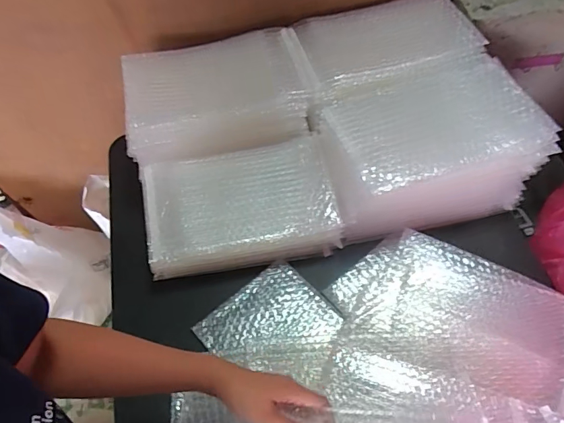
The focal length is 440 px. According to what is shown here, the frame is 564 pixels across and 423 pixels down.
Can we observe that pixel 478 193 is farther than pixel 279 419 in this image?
Yes

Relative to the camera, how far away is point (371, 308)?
62.3 centimetres

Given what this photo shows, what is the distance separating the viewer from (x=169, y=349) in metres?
0.45

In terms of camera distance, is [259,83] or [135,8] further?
[135,8]

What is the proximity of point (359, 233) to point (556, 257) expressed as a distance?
0.31m

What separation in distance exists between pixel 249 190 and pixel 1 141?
0.66 meters

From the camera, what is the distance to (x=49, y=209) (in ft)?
4.17

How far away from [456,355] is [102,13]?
2.547 feet

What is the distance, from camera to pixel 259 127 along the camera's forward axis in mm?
735

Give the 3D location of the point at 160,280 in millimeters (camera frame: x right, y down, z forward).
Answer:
(-201, 117, 702)

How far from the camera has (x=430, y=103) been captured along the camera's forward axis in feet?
2.30

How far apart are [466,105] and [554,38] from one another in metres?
0.35

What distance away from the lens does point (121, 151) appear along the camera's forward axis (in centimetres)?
86.0

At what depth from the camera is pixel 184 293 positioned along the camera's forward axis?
695 mm

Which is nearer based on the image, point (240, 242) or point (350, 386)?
point (350, 386)

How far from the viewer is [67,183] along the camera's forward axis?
117.0 centimetres

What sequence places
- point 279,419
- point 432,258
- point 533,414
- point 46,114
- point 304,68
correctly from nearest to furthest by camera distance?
point 279,419
point 533,414
point 432,258
point 304,68
point 46,114

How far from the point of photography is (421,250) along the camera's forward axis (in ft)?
2.23

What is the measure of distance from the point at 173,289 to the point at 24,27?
0.52m

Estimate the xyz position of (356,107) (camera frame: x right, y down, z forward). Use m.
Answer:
(0.113, -0.156, 0.700)

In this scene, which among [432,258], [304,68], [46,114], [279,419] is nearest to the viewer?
[279,419]

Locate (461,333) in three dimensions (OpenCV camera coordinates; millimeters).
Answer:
(246, 170, 598)

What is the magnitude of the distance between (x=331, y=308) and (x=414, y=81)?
1.267 ft
